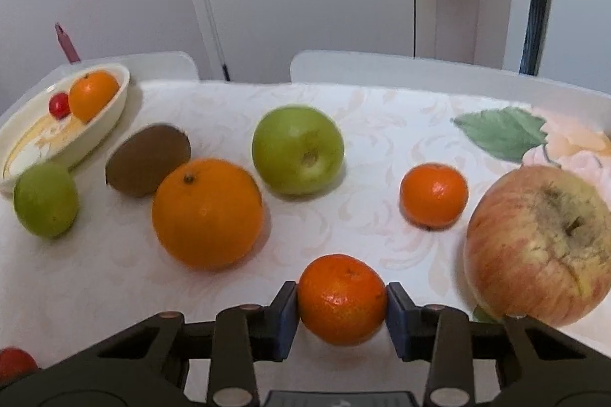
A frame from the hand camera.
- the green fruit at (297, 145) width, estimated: 5.2 cm.
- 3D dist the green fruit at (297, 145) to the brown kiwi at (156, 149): 10.4 cm.
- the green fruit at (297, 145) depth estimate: 19.4 cm.
